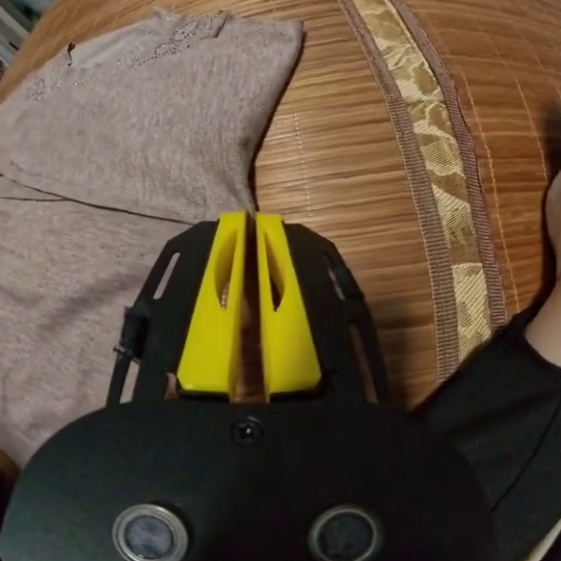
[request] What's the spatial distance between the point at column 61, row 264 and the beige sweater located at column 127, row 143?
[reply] Looks like 149 mm.
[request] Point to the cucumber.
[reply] I don't see the cucumber anywhere in the frame.
